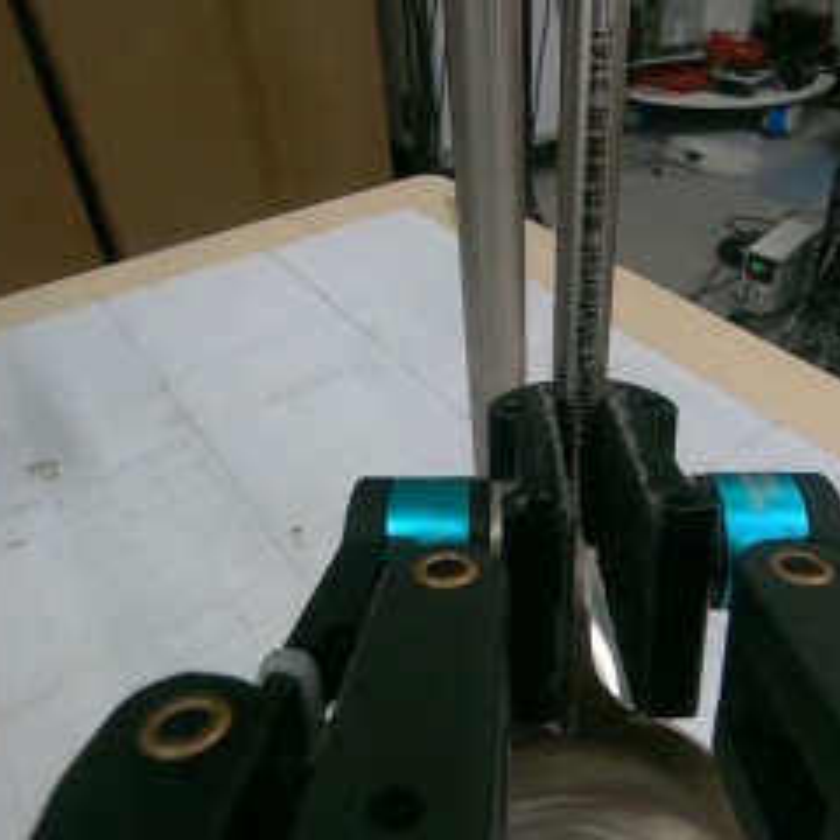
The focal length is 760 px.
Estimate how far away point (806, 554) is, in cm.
7.0
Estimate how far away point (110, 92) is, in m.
1.609
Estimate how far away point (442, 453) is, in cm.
40.9
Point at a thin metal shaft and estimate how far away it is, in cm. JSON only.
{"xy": [495, 36], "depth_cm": 17.3}
